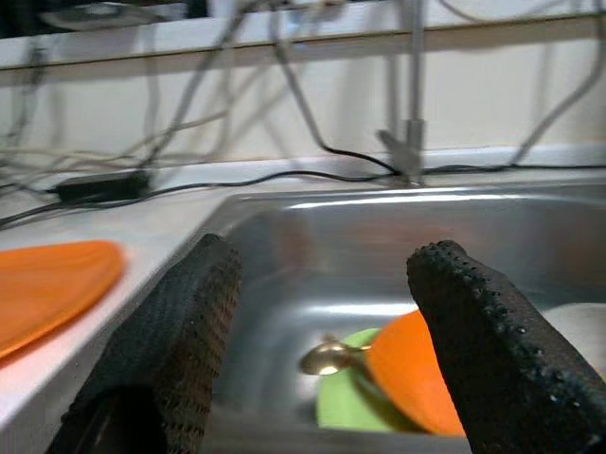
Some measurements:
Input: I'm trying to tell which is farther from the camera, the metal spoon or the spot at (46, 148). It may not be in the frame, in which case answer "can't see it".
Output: the spot at (46, 148)
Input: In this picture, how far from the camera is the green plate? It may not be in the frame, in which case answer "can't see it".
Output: 39.9 centimeters
